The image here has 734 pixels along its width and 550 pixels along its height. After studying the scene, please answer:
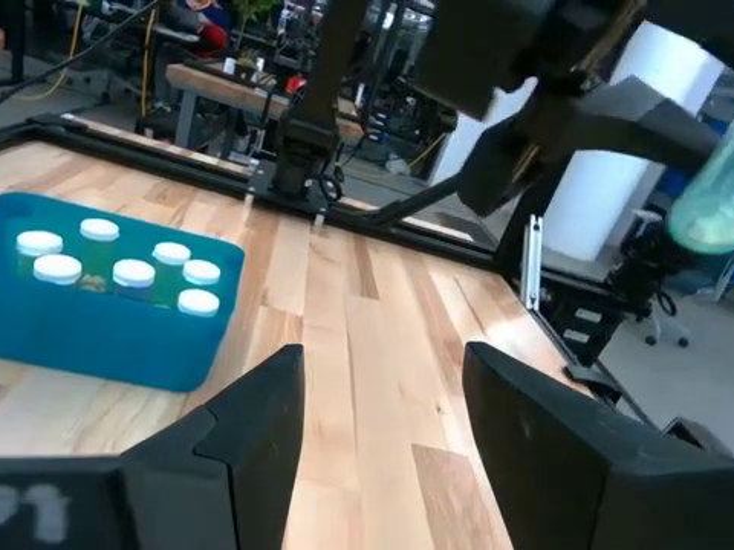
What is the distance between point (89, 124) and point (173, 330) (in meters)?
0.71

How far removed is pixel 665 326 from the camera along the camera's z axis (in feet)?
11.66

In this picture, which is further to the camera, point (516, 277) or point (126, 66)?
point (126, 66)

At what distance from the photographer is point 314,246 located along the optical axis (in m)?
0.66

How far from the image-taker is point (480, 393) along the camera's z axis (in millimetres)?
96

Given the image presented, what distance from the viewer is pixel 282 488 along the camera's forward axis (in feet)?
0.27

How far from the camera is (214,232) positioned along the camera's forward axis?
1.962 feet

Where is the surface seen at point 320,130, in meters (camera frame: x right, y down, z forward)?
(-0.067, -0.203, 0.697)

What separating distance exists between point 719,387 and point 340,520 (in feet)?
10.91

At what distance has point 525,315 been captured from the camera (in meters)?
0.69

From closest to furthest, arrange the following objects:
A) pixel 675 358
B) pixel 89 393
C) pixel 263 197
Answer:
pixel 89 393
pixel 263 197
pixel 675 358

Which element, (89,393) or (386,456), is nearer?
(89,393)

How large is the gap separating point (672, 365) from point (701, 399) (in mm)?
327

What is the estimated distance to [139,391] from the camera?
323 mm

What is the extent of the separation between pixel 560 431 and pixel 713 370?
3.73 metres

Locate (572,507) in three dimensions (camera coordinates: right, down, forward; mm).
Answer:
(27, 31, 67)

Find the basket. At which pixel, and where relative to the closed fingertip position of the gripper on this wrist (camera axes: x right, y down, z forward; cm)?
[81, 312], offset (-17.9, 0.3, 18.2)

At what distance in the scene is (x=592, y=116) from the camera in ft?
0.69
